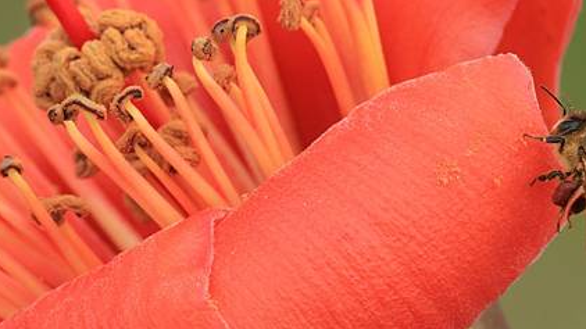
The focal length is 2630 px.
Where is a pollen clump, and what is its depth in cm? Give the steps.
Location: (96, 58)
Edge pixels: (34, 86), (161, 31)
Apparent size = √((161 - 34)² + (86 - 31)²) = 138 px
Physical size ≈ 1.3 cm
Depth = focal length × physical size / apparent size = 2630 × 1.3 / 138 = 24.8 cm
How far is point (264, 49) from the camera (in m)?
0.255
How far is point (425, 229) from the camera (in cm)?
21.0
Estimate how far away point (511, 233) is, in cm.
21.4
